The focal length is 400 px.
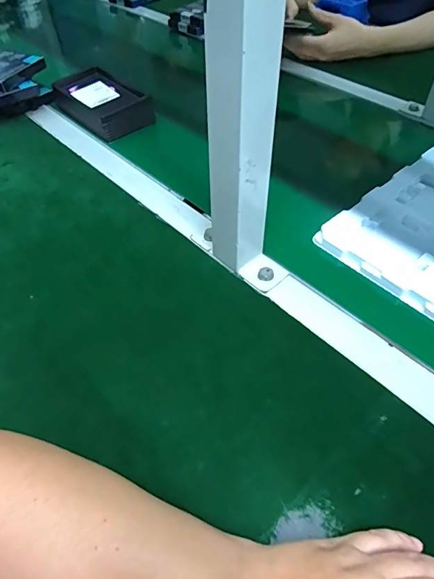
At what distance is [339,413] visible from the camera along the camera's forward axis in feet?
1.079

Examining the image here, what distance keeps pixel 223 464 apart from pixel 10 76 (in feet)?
2.171

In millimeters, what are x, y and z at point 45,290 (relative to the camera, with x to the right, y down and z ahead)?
(-180, 1, 417)

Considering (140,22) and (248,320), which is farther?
(140,22)

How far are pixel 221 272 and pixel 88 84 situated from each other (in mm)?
461

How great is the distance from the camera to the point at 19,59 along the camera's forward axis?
0.639m

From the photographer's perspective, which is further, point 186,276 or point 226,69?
point 186,276

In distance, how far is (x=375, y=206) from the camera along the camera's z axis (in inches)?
19.29

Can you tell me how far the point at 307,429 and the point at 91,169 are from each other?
448mm

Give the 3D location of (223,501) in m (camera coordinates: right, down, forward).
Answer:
(0.004, 0.151, 0.284)

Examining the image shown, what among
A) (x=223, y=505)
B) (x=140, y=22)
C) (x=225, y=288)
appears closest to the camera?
(x=223, y=505)

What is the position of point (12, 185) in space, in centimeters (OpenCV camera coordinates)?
(-27.7, -14.1, 53.7)

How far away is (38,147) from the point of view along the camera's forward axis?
60.2 cm

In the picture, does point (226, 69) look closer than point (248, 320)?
Yes

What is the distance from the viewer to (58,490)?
22.8 cm

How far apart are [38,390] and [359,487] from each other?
269 mm

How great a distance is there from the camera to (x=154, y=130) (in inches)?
25.83

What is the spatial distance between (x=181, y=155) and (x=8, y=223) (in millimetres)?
336

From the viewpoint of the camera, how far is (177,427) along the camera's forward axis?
0.318 meters

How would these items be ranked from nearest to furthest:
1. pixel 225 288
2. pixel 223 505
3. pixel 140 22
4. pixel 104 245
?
1. pixel 223 505
2. pixel 225 288
3. pixel 104 245
4. pixel 140 22

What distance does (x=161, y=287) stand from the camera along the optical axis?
0.417m

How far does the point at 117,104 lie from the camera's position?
0.626 meters

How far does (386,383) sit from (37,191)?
18.63 inches
